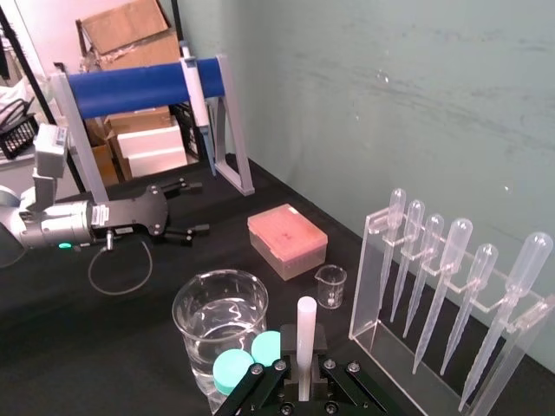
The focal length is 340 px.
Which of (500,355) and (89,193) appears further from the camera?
(89,193)

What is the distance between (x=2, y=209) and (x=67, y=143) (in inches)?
5.49

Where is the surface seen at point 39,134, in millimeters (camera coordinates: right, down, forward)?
(-236, -77, 331)

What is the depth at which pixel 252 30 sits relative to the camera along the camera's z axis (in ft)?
3.94

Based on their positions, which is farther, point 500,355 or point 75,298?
point 75,298

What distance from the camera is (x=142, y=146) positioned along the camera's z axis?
1730 mm

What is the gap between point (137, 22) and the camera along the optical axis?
5.211 ft

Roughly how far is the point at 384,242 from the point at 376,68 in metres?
0.59

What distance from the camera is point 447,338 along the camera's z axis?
0.43 meters

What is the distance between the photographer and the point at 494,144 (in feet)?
2.03

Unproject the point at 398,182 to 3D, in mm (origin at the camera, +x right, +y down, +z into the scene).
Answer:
(294, -78, 853)

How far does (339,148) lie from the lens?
1.01 meters

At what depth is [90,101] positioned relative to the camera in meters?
0.56

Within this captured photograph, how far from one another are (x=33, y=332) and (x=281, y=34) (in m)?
1.00

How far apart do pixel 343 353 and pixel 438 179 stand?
49.1cm

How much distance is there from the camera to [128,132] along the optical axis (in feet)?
5.66

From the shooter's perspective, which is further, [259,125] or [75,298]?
[259,125]

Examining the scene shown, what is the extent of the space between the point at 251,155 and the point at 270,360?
4.398 feet

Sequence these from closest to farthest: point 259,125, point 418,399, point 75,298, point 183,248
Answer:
point 418,399 < point 75,298 < point 183,248 < point 259,125

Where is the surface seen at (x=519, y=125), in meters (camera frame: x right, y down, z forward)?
(0.405, -0.150, 0.572)

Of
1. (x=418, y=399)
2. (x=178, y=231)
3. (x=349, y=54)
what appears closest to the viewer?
(x=418, y=399)

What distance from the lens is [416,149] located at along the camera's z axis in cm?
77.2

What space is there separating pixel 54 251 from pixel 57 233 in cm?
22.2
